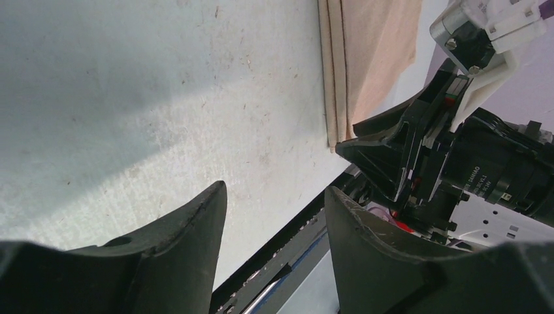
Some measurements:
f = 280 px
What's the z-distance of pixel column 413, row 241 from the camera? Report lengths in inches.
The camera is 3.0 inches from pixel column 413, row 241.
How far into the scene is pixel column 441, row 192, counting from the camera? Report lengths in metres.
Around 0.413 metres.
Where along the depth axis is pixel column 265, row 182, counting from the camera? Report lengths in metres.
0.253 metres.
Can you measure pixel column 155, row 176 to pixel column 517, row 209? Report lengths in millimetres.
Somewhere around 235 millimetres.
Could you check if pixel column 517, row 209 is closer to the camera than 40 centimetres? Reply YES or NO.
YES.
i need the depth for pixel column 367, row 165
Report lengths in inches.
About 10.5 inches from the camera.
